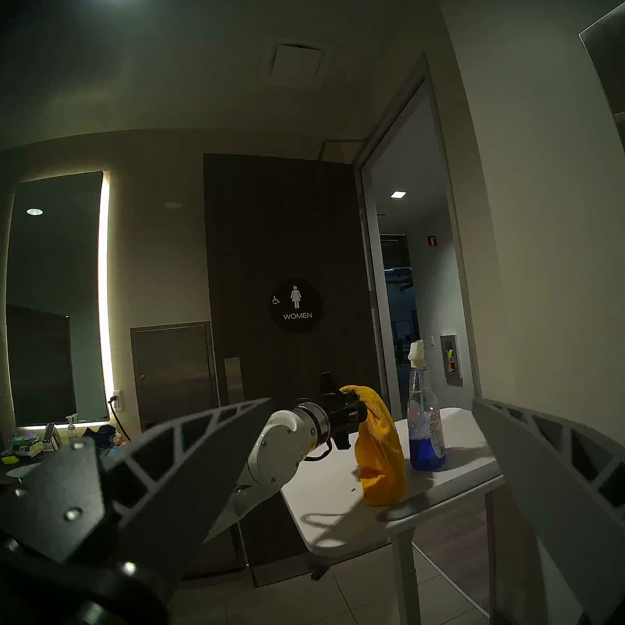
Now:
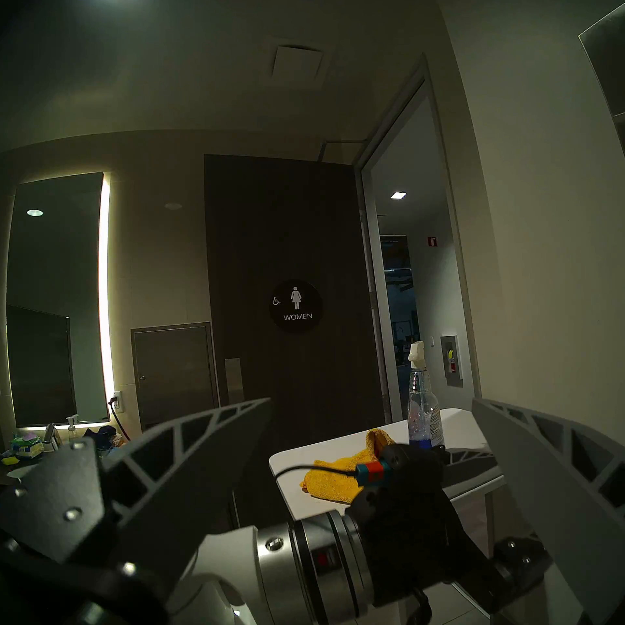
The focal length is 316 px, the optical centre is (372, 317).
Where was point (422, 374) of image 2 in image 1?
[422, 373]
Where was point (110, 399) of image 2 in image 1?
[109, 398]
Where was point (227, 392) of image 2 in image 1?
[227, 392]
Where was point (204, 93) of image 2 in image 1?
[204, 92]
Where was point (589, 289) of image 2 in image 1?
[589, 288]
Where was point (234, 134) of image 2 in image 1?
[233, 133]
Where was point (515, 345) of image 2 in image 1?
[515, 344]
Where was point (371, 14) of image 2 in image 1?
[371, 13]
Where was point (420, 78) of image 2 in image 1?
[420, 77]
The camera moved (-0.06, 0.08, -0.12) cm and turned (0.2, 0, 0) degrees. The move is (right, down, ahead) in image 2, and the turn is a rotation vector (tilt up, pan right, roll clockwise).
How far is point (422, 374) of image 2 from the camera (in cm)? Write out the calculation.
Match in image 1: (422, 373)
Lens distortion: small
Corrected for the turn = (422, 373) rotated by (-0.2, 0, 0) degrees = (422, 374)
Parallax in x = 422 - 422 = 0 px, too small to triangulate
Estimated depth: about 68.6 cm
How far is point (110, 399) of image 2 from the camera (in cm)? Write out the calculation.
Match in image 1: (109, 398)
Lens distortion: too large to triangulate
Estimated depth: about 148.6 cm
